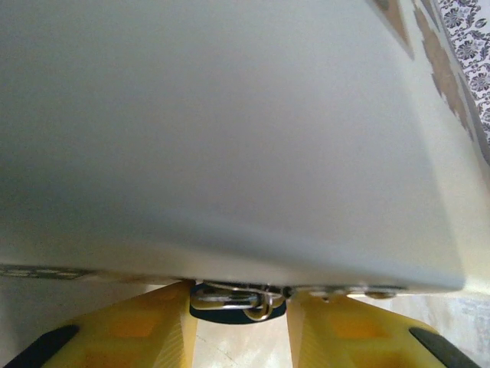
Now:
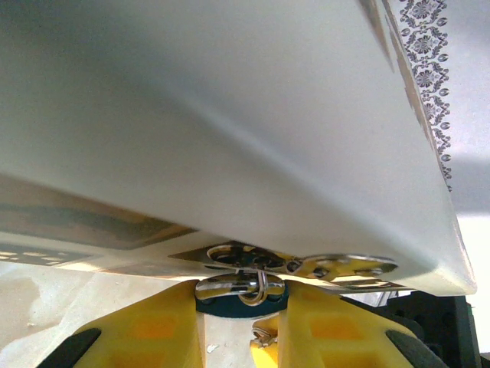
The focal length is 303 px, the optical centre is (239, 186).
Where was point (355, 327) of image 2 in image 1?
on the gripper
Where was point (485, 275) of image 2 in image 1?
out of view
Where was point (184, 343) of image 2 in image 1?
on the gripper
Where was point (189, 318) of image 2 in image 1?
on the gripper
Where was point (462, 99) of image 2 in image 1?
out of view
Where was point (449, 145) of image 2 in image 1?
out of view
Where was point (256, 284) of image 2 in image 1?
moved
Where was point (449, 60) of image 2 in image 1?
out of view
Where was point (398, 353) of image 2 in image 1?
on the gripper
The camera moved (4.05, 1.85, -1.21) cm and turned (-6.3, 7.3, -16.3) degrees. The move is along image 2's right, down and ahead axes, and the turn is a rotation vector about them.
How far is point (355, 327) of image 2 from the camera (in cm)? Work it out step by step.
Same point in image 1: it moves with the camera, so can't triangulate
Depth by eye ≈ 6.6 cm
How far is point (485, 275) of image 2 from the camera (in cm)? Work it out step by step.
Same point in image 1: out of view, so can't triangulate
Depth by eye ≈ 56.3 cm
